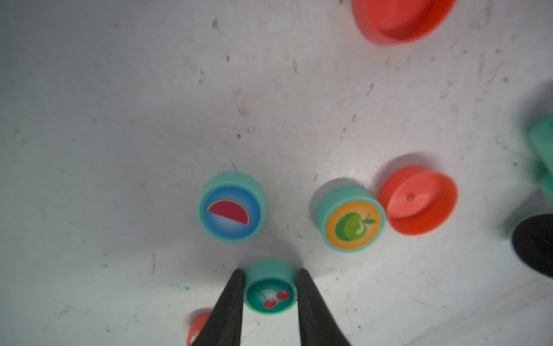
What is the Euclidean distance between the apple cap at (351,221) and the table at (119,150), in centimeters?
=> About 9.2 cm apart.
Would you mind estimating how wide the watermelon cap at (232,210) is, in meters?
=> About 0.025 m.
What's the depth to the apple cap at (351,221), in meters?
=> The camera is 0.077 m from the apple cap at (351,221).
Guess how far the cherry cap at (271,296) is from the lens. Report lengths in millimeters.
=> That's 89 mm.
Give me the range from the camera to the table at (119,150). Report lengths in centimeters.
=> Looks like 7.2 cm.
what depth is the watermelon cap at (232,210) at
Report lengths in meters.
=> Its depth is about 0.073 m.
